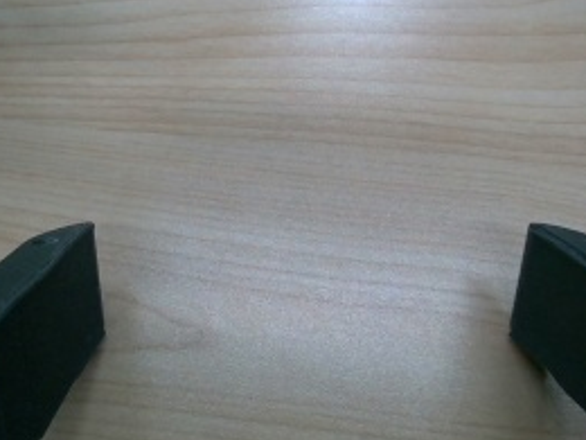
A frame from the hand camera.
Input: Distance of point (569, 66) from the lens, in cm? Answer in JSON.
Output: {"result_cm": 13.8}
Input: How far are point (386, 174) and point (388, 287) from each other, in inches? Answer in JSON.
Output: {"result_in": 1.1}
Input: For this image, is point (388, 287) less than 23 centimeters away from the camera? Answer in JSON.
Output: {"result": true}
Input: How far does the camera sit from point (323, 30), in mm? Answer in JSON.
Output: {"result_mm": 142}
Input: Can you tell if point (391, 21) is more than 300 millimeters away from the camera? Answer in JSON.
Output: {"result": false}
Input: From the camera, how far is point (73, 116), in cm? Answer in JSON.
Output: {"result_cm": 12.5}
